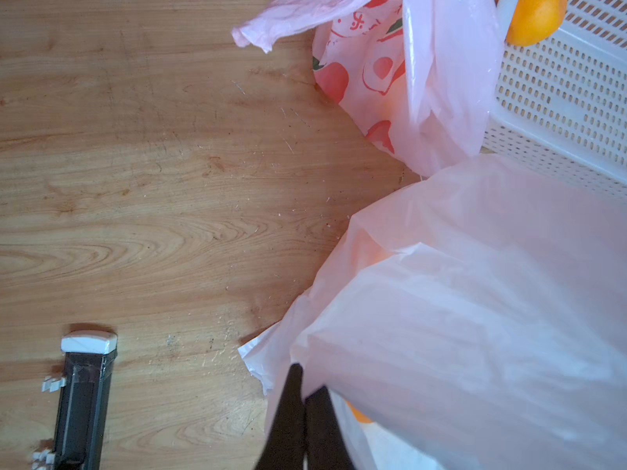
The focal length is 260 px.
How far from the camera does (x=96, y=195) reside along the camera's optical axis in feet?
1.01

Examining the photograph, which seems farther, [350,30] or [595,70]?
[595,70]

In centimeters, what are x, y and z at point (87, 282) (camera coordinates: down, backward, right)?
(5.2, -30.1, -26.5)

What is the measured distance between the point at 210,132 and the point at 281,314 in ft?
0.75

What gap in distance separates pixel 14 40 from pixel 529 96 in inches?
26.14

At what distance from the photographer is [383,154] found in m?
0.34

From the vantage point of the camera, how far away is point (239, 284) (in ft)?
1.04

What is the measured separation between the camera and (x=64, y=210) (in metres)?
0.30

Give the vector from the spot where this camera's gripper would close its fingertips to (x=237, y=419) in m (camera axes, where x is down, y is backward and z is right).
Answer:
(0.153, -0.214, -0.086)

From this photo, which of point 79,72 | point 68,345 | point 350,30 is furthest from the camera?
point 79,72

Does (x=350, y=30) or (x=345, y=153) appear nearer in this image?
(x=350, y=30)

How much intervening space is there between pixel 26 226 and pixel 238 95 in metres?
0.29

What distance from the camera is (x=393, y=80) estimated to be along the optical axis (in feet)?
0.80

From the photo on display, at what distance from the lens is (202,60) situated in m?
0.33

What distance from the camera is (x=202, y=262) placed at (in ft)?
1.03

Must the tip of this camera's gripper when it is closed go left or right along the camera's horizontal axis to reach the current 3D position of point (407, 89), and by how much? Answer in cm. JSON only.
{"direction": "right", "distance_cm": 8.6}

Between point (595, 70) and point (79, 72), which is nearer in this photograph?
point (79, 72)

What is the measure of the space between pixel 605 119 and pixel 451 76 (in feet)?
1.06

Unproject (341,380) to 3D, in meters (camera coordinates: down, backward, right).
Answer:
(0.043, -0.085, 0.009)

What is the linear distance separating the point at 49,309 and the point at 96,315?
52 mm

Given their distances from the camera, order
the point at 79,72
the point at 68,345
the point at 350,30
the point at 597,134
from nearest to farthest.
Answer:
the point at 350,30 → the point at 68,345 → the point at 79,72 → the point at 597,134

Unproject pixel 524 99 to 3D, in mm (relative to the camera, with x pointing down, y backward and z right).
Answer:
(-171, -358, 283)

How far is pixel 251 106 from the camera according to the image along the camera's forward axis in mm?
328

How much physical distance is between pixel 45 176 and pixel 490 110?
1.589ft

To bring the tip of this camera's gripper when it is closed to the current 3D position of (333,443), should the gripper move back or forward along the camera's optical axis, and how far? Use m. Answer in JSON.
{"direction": "back", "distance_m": 0.033}

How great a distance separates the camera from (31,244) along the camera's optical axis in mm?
298

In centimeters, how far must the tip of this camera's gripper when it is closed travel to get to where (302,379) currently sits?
1.3
